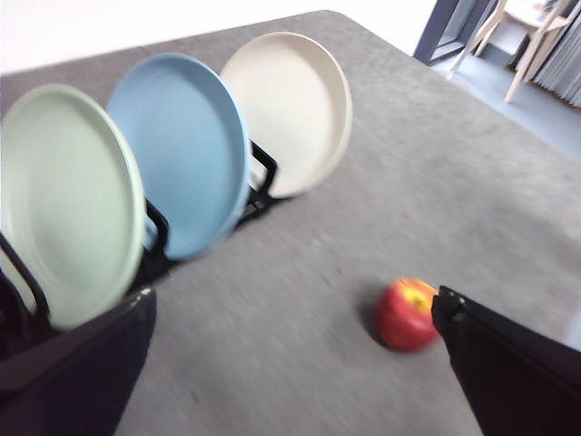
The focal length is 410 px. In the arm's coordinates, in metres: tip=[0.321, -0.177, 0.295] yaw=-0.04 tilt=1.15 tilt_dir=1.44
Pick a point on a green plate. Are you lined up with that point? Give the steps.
Green plate: pixel (67, 204)
Spot straight below the gripper: below the image
Error right in the image ≈ -0.180 m
Error up in the image ≈ 0.207 m
Image right, in the arm's axes = (cos(yaw), sin(yaw)) = (cos(-0.04), sin(-0.04)) = (0.999, -0.040)
Image up, in the arm's axes = (-sin(yaw), cos(yaw)) = (0.040, 0.999)
Move = error right × image right + error up × image up = -0.180 × (0.999, -0.040) + 0.207 × (0.040, 0.999) = (-0.172, 0.214) m
Goal = tip + move = (0.321, -0.177) + (-0.172, 0.214) = (0.149, 0.037) m
Length of the move = √((-0.172)² + 0.214²) = 0.275 m
Lined up (within 0.02 m)? 0.275 ≥ 0.02, so no
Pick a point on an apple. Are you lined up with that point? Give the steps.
Apple: pixel (406, 312)
Spot straight below the gripper: below the image
Error right in the image ≈ 0.156 m
Error up in the image ≈ 0.152 m
Image right, in the arm's axes = (cos(yaw), sin(yaw)) = (cos(-0.04), sin(-0.04)) = (0.999, -0.040)
Image up, in the arm's axes = (-sin(yaw), cos(yaw)) = (0.040, 0.999)
Move = error right × image right + error up × image up = 0.156 × (0.999, -0.040) + 0.152 × (0.040, 0.999) = (0.162, 0.146) m
Goal = tip + move = (0.321, -0.177) + (0.162, 0.146) = (0.483, -0.031) m
Length of the move = √(0.162² + 0.146²) = 0.218 m
Lined up (within 0.02 m)? 0.218 ≥ 0.02, so no
